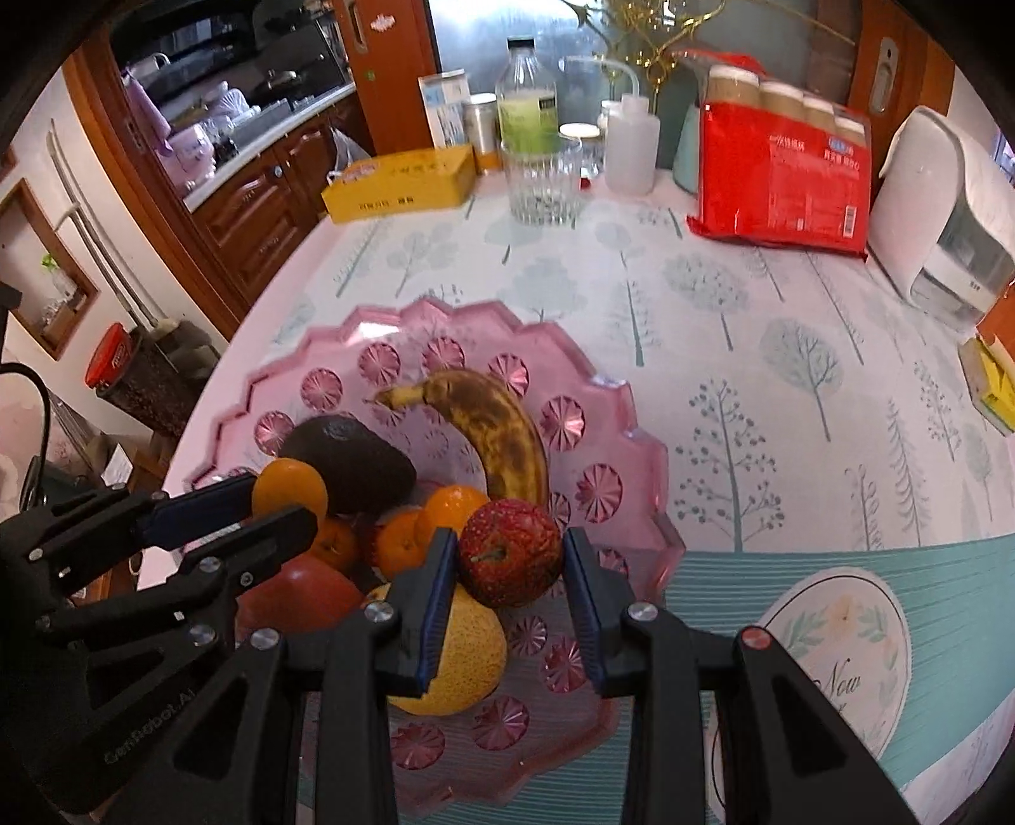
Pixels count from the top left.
Suppose the image is a map with north at the top. Is the dark avocado north of the yellow pear?

yes

Trimming the image upward from its lower edge, which of the dark avocado or the yellow pear is the first to be trimmed off?

the yellow pear

